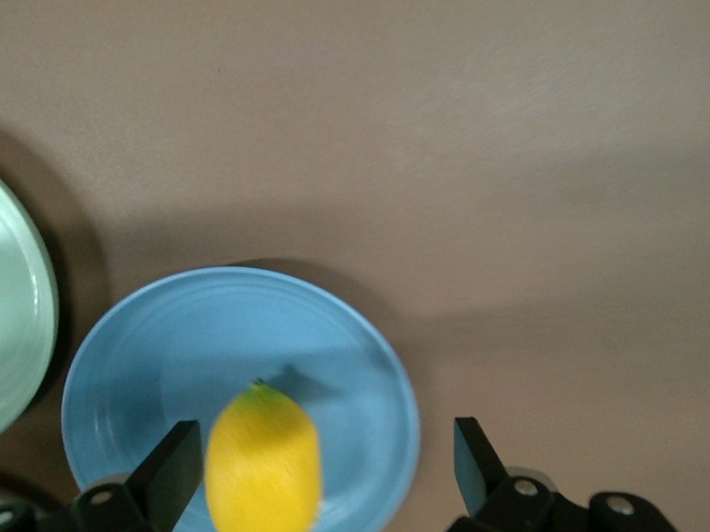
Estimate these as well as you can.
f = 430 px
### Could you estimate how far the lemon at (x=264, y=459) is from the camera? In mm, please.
207 mm, roughly.

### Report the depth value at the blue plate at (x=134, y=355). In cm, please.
It's 24.4 cm away.

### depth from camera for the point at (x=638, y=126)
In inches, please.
9.1 in, roughly.

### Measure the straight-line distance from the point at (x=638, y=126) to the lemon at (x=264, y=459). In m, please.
About 0.262 m.

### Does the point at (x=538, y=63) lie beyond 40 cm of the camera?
No

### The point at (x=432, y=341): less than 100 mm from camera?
No

